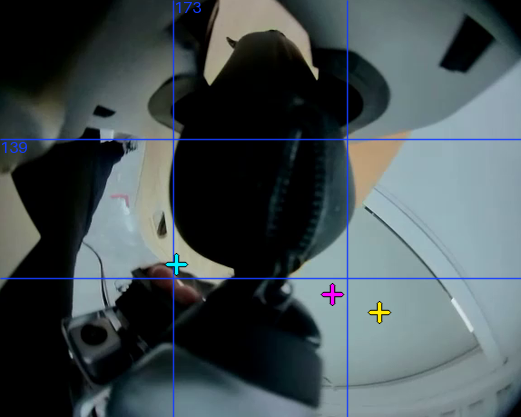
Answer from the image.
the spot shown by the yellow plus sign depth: 23.2 inches
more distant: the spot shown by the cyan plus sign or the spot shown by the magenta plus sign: the spot shown by the magenta plus sign
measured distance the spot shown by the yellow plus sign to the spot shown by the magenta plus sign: 14.7 inches
